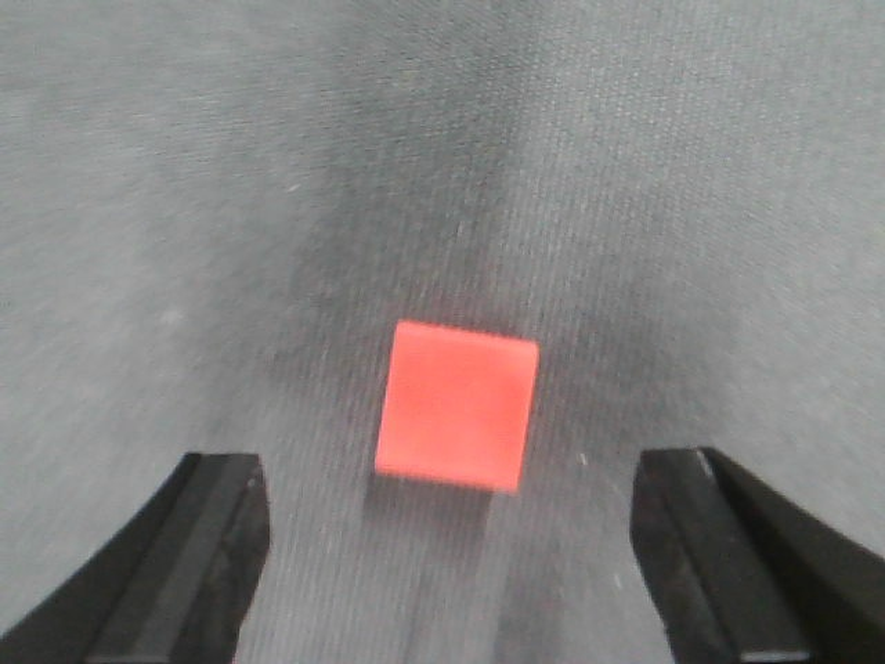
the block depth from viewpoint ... 6.4 in
